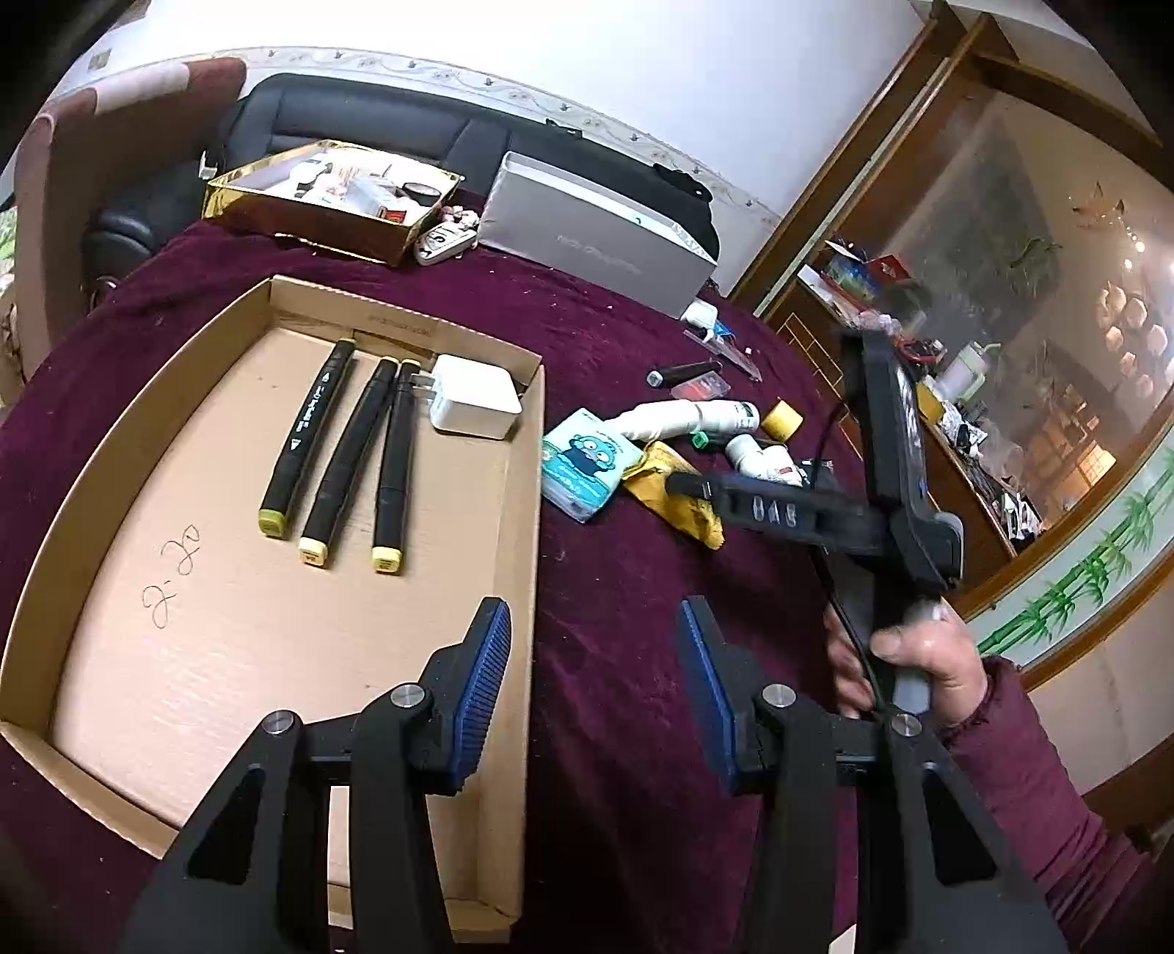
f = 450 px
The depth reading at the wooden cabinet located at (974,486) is 746 mm.
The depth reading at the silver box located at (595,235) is 451 mm.
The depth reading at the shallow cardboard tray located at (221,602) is 134 mm.
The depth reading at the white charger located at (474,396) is 244 mm.
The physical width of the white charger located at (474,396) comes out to 54 mm.
